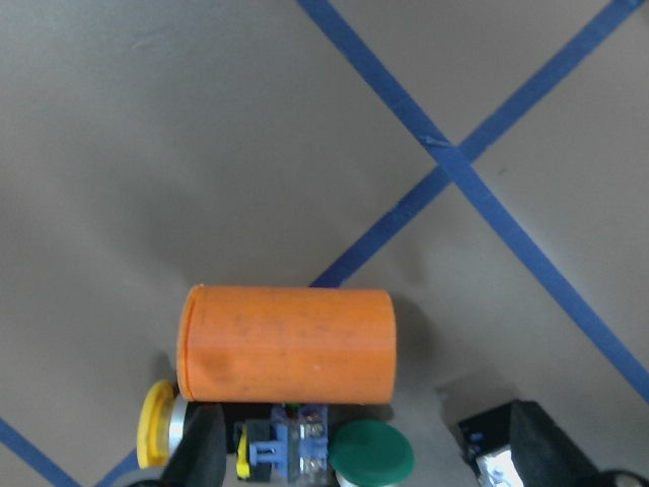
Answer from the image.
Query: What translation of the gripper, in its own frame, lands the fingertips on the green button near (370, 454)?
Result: right by 0.6 centimetres, down by 3.7 centimetres, forward by 3.8 centimetres
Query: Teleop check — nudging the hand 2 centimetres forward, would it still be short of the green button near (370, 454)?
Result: yes
